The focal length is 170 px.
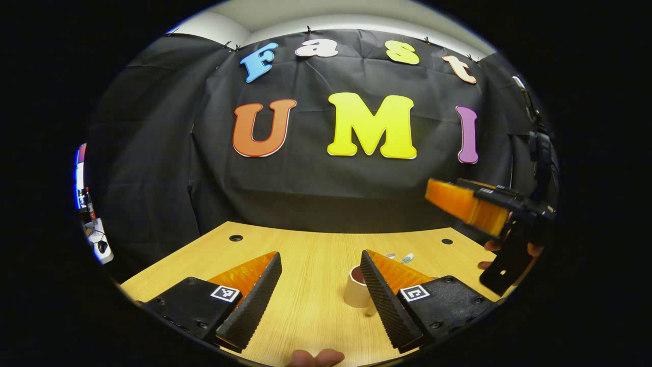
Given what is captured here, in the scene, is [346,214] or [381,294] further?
[346,214]

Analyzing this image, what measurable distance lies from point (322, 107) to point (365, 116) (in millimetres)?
170

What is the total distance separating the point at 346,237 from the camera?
0.554m

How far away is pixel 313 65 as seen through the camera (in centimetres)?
53.4

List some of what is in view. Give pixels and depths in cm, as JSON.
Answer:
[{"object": "worktop", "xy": [305, 295], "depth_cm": 26.3}]

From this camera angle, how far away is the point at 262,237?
0.513 meters

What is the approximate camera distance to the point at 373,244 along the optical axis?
19.45 inches

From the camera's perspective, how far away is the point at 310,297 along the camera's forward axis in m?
0.260

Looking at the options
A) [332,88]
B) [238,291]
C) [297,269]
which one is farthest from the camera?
[332,88]

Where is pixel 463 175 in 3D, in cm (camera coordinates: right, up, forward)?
(60.5, 6.1, 51.0)

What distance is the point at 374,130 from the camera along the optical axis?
0.550 metres

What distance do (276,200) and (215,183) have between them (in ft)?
0.981

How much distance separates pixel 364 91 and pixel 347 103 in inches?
3.97

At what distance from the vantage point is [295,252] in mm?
438

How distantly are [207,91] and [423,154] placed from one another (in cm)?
102.1

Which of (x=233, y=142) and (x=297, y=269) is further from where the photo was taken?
(x=233, y=142)

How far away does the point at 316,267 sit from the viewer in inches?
14.54

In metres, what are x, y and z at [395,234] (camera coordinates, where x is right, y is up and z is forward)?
(0.272, -0.206, 0.559)
